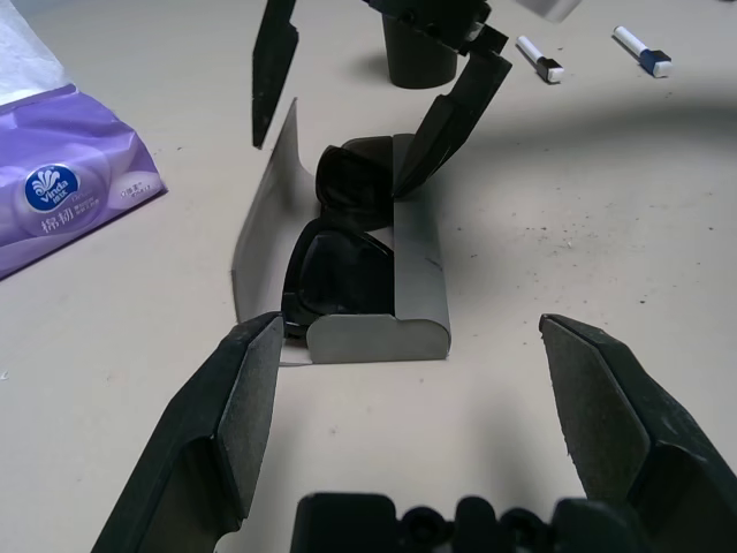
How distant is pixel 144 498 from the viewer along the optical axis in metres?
0.064

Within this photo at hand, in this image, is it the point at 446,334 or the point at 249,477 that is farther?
the point at 446,334

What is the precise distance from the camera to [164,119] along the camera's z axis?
16.01 inches

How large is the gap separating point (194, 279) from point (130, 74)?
16.16 inches

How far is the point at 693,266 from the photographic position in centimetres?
20.3

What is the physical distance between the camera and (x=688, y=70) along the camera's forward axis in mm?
354

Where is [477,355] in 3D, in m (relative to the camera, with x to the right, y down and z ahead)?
(0.045, 0.031, 0.183)

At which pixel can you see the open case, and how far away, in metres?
(347, 311), 0.185 metres

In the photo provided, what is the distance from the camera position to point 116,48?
24.18 inches

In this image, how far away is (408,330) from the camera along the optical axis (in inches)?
6.84

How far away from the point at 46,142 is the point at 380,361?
23.1cm

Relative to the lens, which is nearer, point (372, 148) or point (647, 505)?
point (647, 505)

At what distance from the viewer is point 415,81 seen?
38.4cm

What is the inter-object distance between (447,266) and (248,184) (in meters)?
0.156

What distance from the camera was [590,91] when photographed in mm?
348

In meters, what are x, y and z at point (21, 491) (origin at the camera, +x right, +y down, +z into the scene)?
(-0.127, 0.078, 0.163)

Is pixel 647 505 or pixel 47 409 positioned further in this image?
pixel 47 409

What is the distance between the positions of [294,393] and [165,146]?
0.275 meters
